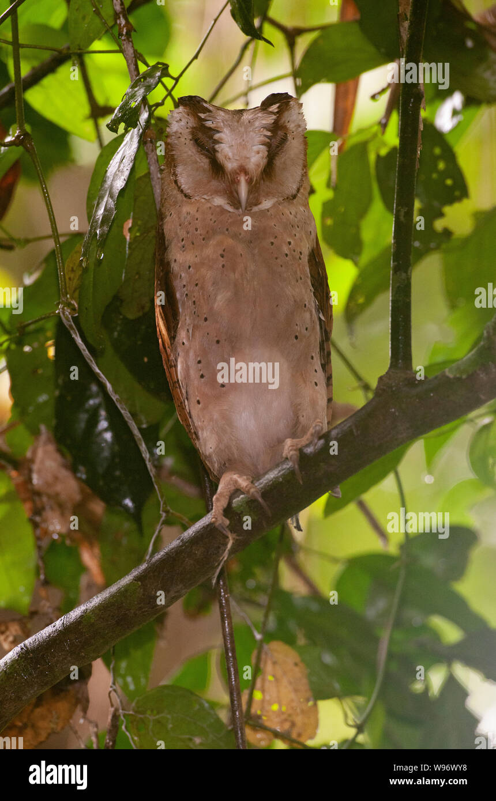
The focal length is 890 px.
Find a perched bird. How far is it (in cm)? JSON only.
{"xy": [242, 289], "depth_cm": 48.5}
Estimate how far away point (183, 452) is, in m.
0.599
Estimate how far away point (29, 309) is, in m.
0.568
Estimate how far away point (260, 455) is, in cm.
51.5
